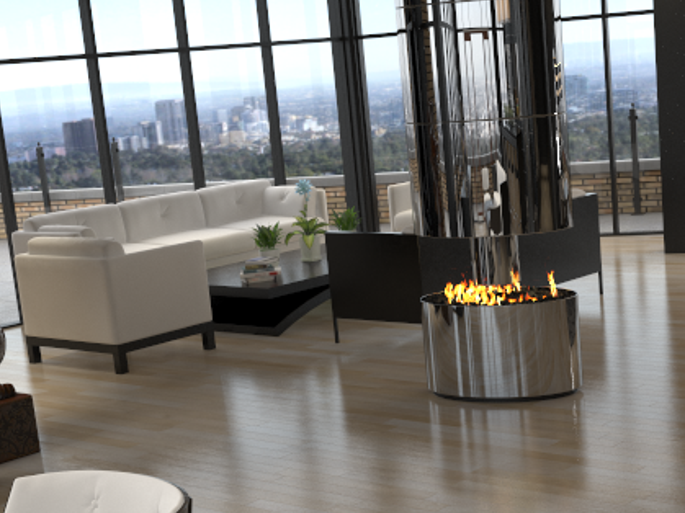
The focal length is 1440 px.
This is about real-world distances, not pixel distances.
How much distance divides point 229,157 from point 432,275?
4.55 meters

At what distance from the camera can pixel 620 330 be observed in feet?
30.2

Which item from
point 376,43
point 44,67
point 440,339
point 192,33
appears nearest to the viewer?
point 440,339

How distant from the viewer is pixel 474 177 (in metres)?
7.44

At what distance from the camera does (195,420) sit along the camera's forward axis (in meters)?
7.88

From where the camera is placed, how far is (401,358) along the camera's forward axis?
898 cm

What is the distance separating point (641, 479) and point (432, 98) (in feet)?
7.97

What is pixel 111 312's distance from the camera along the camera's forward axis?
30.4ft

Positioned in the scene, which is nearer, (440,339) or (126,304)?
(440,339)

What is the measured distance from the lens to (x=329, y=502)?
6.16 m

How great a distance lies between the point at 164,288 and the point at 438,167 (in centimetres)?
269

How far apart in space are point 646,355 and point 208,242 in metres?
4.52

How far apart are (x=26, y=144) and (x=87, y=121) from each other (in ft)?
2.04

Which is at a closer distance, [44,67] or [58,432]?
[58,432]

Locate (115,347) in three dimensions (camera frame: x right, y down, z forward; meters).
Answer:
(-1.44, 0.59, 9.31)

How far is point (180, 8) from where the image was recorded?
12794 mm

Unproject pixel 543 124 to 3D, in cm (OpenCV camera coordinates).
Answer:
(102, -67, 737)

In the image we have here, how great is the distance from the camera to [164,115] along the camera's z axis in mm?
12737

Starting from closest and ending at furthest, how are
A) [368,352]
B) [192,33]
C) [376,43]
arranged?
[368,352]
[192,33]
[376,43]

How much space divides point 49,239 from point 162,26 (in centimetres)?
352

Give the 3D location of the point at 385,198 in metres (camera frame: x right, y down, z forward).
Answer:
(0.43, -0.57, 14.49)

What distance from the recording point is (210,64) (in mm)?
13100
